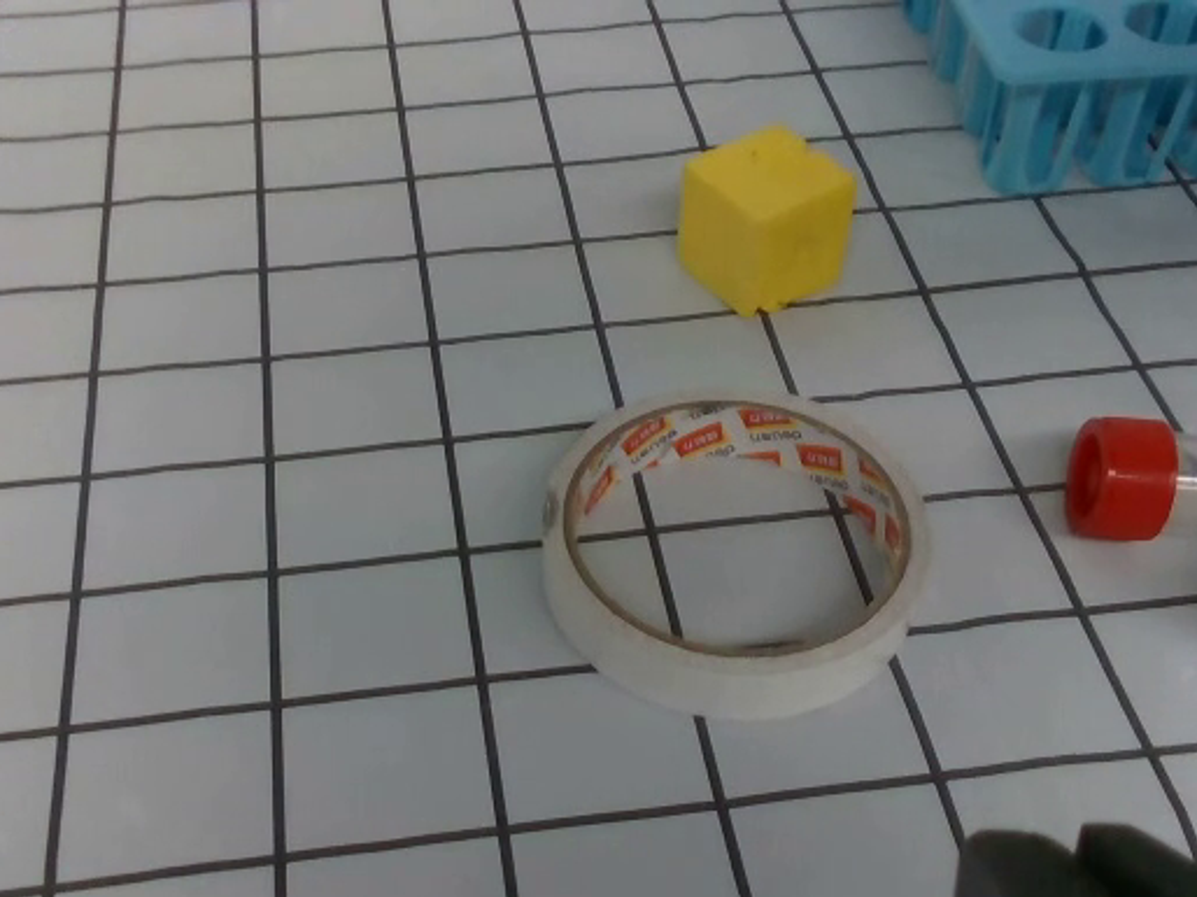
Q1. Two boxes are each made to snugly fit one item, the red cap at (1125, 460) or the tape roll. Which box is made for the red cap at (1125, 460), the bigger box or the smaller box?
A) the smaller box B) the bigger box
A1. A) the smaller box

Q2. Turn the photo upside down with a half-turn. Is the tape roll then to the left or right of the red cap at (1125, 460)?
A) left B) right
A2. B) right

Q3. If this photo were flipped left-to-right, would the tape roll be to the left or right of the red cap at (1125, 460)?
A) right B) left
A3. A) right

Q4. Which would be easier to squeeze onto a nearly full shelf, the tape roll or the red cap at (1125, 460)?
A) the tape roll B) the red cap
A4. B) the red cap

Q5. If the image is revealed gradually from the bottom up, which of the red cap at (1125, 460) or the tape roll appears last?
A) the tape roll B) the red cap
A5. B) the red cap

